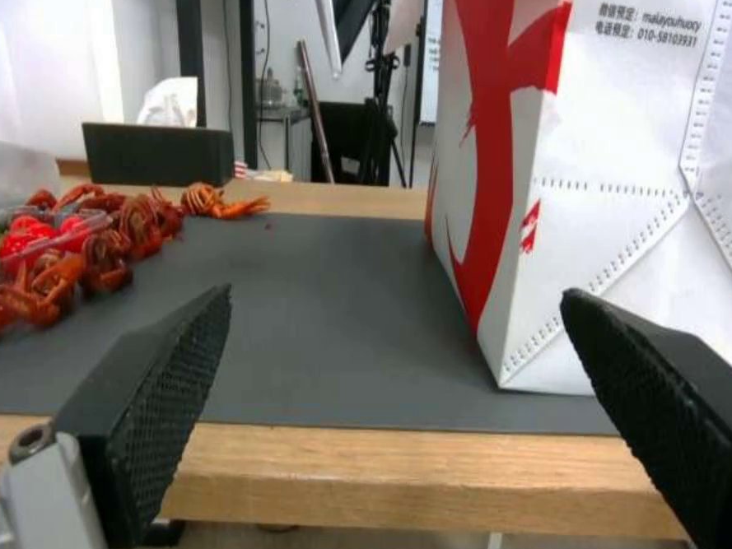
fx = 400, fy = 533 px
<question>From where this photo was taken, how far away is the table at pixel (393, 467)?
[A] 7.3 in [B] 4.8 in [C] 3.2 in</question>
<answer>A</answer>
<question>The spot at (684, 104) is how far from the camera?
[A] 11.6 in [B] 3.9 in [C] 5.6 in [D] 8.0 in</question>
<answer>D</answer>
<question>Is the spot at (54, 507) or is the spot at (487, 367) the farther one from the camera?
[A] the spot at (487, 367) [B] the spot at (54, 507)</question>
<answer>A</answer>
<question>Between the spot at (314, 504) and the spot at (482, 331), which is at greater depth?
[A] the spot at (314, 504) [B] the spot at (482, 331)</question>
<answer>B</answer>
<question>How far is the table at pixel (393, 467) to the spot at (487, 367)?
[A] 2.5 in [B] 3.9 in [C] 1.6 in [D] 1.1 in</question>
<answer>B</answer>
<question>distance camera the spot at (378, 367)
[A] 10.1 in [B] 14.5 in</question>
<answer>A</answer>
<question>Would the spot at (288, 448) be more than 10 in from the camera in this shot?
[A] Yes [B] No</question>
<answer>B</answer>
